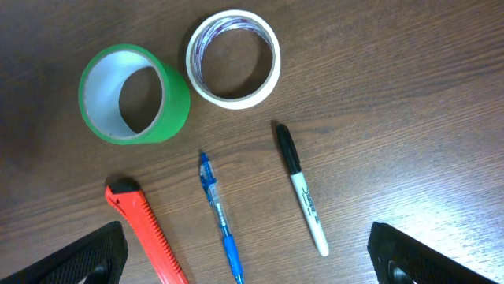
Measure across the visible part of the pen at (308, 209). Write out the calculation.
Real size ≈ 13.7 cm
Edges: (279, 124), (324, 256)
Apparent size = √((324 − 279)² + (256 − 124)²) = 139 px
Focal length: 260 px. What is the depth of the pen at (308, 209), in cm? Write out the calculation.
Distance = focal length × real size ÷ apparent size = 260 × 13.7 ÷ 139 = 25.6 cm
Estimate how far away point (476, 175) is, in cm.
23.6
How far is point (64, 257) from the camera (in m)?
0.065
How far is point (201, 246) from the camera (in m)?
0.273
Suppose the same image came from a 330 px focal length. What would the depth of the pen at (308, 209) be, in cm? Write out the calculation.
Distance = focal length × real size ÷ apparent size = 330 × 13.7 ÷ 139 = 32.5 cm
